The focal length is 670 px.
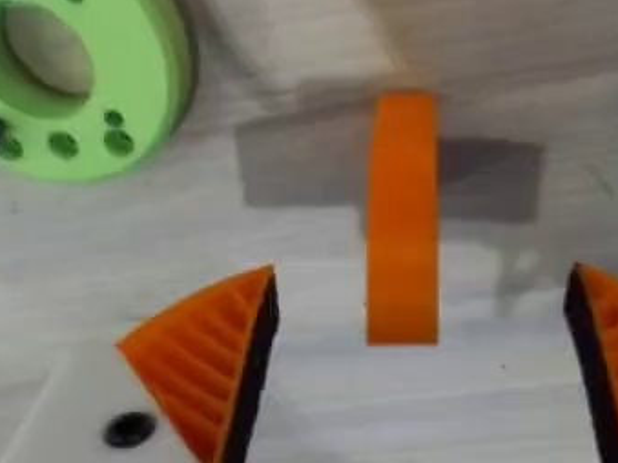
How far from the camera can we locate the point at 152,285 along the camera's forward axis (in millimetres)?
293

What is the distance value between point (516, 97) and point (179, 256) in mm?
148

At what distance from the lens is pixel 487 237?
0.839ft

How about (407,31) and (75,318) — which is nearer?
(407,31)

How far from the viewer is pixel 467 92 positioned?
0.743ft

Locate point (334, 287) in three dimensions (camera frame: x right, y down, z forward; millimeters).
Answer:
(11, 23, 280)

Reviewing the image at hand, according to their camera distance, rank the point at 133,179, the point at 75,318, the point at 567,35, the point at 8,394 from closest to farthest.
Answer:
the point at 567,35, the point at 133,179, the point at 75,318, the point at 8,394

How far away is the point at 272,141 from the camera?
0.248m

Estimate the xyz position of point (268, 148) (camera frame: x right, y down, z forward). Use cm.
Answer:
(-1.4, -3.0, 25.0)

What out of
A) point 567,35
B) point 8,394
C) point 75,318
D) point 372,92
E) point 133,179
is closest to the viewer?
point 567,35

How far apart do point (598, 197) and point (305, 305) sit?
0.128m

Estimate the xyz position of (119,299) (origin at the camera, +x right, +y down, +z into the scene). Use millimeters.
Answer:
(-80, 30, 300)

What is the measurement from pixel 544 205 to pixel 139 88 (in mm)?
147

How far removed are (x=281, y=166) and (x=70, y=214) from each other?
8.8 centimetres

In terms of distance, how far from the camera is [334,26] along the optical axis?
222 mm

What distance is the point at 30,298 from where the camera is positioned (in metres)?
0.306

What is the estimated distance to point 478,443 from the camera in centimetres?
31.9

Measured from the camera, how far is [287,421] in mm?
328

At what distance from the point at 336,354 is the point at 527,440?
10.7cm

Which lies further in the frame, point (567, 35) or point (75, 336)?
point (75, 336)

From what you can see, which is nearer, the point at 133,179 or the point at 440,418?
the point at 133,179

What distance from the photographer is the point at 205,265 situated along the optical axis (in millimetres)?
284

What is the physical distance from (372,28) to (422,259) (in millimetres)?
89
